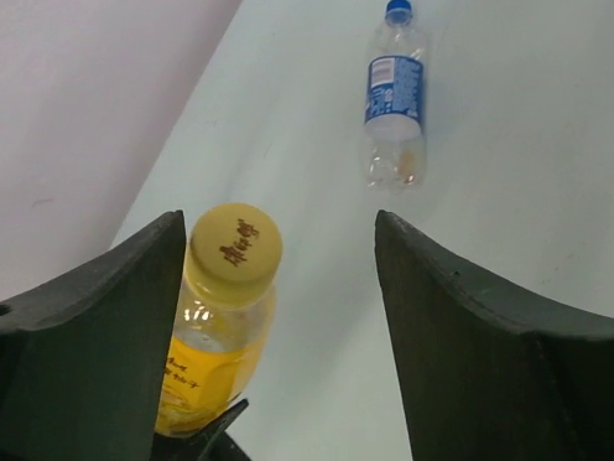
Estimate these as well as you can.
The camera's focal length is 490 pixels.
(1) In a 180-degree rotated copy of this photo, is the gripper to the left of the bottle located at 394,138?
Solution: no
(2) If the bottle located at 394,138 is dragged toward the yellow cap located at 234,250, which side of the bottle located at 394,138 leads, left or right?
Solution: left
(3) In a NumPy image array indexed as img[row, col] with row 0 at the top, is the row index of the bottle located at 394,138 larger than that of the yellow cap located at 234,250?
Solution: no
(4) Were the photo printed and hung upside down on a wall, which of the yellow cap located at 234,250 or the bottle located at 394,138 would be seen nearer the floor?
Solution: the bottle
